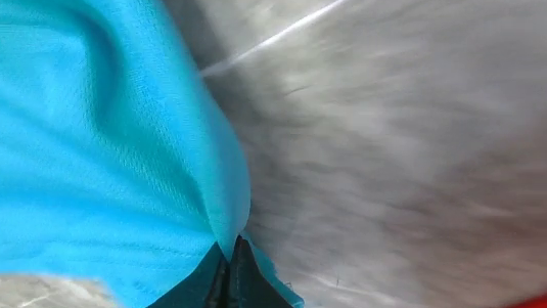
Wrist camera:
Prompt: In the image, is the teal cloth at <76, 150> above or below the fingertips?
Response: In the image, the teal cloth at <76, 150> is above the fingertips.

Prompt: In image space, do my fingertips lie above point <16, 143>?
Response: No.

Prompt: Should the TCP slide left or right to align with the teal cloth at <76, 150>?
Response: I'm going with left.

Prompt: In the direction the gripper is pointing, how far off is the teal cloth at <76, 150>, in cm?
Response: That'd be 2.5 cm.

